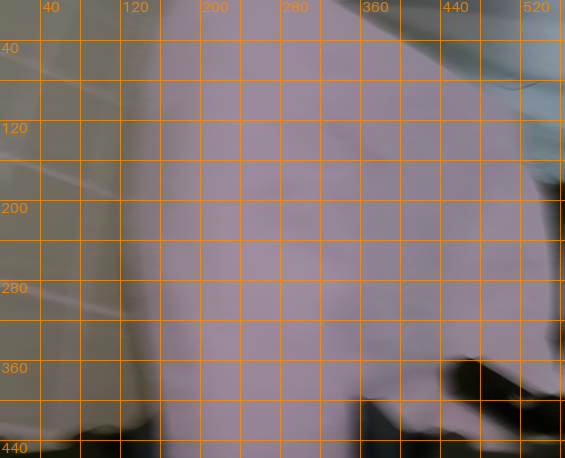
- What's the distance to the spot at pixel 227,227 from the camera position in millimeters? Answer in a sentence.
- The spot at pixel 227,227 is at a depth of 148 mm.
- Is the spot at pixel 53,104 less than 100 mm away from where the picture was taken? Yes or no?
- No
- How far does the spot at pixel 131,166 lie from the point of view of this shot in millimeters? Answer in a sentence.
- The scene depth at the spot at pixel 131,166 is 199 mm.
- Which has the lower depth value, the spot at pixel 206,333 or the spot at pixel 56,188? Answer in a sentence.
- For the spot at pixel 206,333 versus the spot at pixel 56,188, closer to the camera is the spot at pixel 206,333.
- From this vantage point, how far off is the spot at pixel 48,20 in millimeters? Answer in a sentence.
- The z-distance from the camera to the spot at pixel 48,20 is 193 mm.
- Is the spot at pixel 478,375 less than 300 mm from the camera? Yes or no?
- Yes
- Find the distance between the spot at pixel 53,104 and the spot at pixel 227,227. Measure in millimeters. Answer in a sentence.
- From the spot at pixel 53,104 to the spot at pixel 227,227 it is 94 mm.
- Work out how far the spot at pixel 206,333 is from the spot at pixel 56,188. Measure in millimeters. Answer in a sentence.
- Between the spot at pixel 206,333 and the spot at pixel 56,188, the distance is 83 mm.
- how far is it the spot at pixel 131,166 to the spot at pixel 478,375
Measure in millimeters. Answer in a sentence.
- The vector from the spot at pixel 131,166 to the spot at pixel 478,375 has a length of 161 mm.
